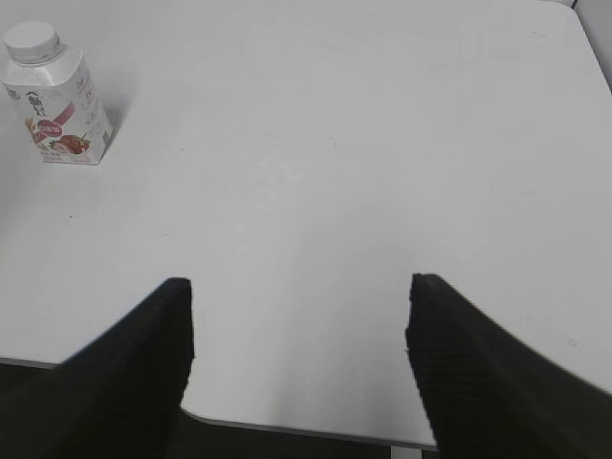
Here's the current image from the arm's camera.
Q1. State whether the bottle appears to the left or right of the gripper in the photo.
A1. Left

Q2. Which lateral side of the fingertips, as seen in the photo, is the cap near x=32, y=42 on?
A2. Left

